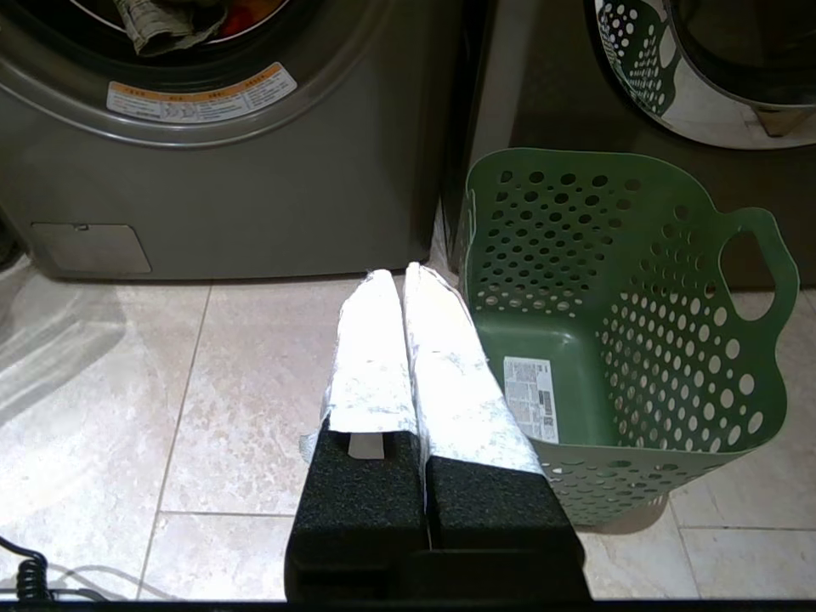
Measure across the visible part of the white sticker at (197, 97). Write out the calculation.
Real size ~ 24.2 cm
Edge pixels: (107, 108), (296, 86)
Size in pixels = sqrt((296 - 107)**2 + (108 - 86)**2) = 190 px
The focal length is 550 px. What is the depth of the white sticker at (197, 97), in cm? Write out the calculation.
Distance = focal length * real size / size in pixels = 550 * 24.2 / 190 = 70.1 cm
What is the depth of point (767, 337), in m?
0.504
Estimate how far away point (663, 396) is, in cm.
66.0
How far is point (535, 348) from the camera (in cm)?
85.0
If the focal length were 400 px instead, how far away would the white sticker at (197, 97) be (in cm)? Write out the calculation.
Distance = focal length * real size / size in pixels = 400 * 24.2 / 190 = 50.9 cm
